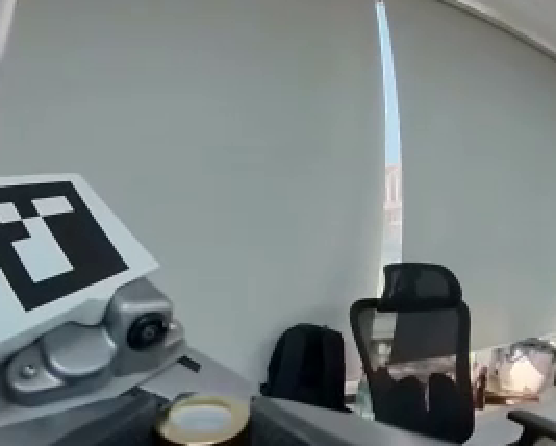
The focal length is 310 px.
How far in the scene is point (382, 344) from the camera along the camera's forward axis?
118.5 cm

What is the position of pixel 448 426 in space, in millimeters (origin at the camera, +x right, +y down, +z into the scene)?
(710, 770, 1086)

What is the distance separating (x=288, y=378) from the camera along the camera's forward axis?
1.19 metres

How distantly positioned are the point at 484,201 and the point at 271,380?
147.1 cm

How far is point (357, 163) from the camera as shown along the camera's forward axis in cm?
147.5

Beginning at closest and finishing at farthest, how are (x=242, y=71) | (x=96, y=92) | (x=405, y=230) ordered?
(x=96, y=92), (x=242, y=71), (x=405, y=230)

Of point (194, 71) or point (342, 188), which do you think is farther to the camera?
point (342, 188)

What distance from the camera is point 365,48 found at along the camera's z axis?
152.7 cm

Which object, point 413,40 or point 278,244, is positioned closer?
point 278,244

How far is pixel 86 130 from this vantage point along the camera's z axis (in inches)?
44.61

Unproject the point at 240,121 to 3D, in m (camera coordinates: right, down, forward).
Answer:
(-0.150, -0.434, 1.325)

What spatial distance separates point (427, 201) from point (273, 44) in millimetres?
1040

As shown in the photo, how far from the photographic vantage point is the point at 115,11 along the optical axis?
1181mm

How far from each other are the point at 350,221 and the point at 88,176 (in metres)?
1.16

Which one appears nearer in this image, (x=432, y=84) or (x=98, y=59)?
(x=98, y=59)

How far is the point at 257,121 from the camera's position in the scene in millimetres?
1346

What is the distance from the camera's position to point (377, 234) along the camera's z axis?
4.900 feet

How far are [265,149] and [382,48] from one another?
0.86 meters

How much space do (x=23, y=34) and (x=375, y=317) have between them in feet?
6.48

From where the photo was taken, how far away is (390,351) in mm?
1189

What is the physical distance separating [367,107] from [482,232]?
3.030 feet

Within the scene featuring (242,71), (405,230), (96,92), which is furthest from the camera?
(405,230)

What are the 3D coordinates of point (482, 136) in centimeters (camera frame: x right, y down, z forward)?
(117.8, -49.1, 172.2)
